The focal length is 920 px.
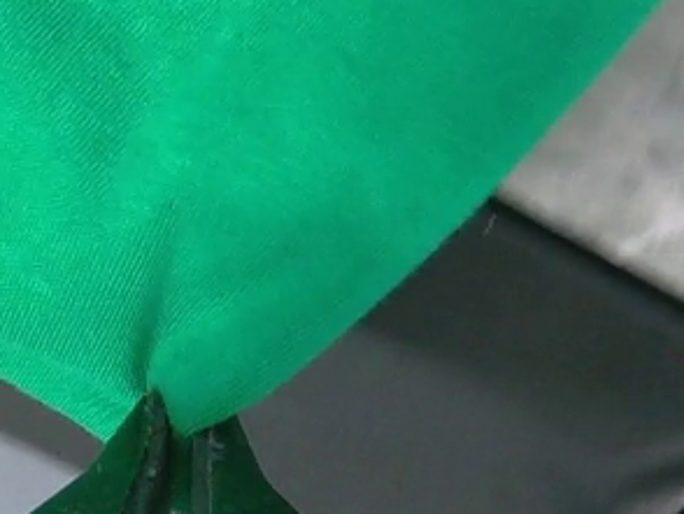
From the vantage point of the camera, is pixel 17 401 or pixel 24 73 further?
pixel 17 401

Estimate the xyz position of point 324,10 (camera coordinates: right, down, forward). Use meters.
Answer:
(-0.003, -0.033, 0.126)

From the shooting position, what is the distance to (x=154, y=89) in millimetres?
128

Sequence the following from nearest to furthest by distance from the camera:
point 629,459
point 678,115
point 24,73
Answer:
point 24,73
point 678,115
point 629,459

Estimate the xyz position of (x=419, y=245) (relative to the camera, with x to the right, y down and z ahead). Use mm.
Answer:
(11, -2, 135)

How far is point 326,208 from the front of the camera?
0.430ft

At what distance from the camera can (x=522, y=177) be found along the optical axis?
0.176m

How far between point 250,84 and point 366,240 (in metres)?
0.028

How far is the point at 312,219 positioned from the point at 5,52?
0.165ft

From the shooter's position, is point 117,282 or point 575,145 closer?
point 117,282

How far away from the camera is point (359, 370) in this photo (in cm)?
20.1

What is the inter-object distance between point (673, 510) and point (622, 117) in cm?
9.6

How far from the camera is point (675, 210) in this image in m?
0.176

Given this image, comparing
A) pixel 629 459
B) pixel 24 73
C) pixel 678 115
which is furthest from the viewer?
pixel 629 459

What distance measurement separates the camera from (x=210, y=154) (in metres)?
0.128

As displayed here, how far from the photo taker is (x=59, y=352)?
136mm

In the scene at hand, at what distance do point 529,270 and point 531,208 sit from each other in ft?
0.043

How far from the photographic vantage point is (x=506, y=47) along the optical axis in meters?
0.131

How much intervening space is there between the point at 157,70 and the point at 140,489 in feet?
0.196

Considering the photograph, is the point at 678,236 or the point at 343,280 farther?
the point at 678,236

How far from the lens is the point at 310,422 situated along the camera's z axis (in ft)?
0.688

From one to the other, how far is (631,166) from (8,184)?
10.9 centimetres

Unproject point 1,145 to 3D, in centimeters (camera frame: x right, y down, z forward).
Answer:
(-5.0, -1.6, 13.0)
